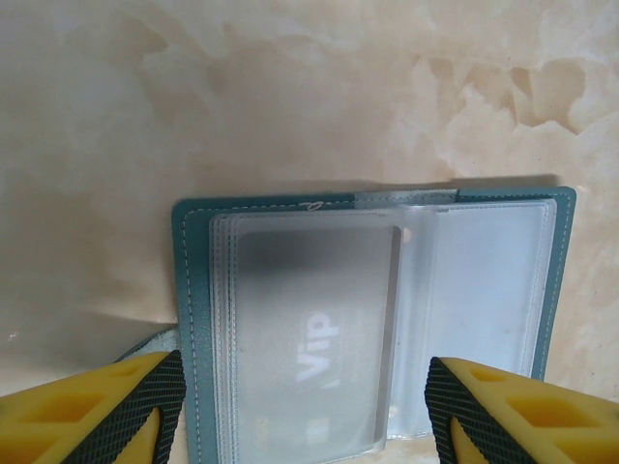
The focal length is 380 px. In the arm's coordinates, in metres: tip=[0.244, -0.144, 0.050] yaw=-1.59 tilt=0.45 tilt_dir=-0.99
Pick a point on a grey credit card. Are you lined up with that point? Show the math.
Grey credit card: pixel (314, 292)
Going straight down, the gripper lands at: (272, 325)
Error right in the picture: about 0.015 m
Error up in the picture: about 0.009 m
Picture right, in the arm's axes = (cos(yaw), sin(yaw)) = (cos(-1.59), sin(-1.59)) = (-0.019, -1.000)
Picture up, in the arm's axes = (-sin(yaw), cos(yaw)) = (1.000, -0.019)
Move = error right * picture right + error up * picture up = 0.015 * (-0.019, -1.000) + 0.009 * (1.000, -0.019) = (0.009, -0.015) m
Goal = tip + move = (0.244, -0.144) + (0.009, -0.015) = (0.253, -0.159) m
Distance to move = sqrt(0.009^2 + (-0.015)^2) = 0.017 m
Lined up (within 0.02 m)? 0.017 < 0.02, so yes
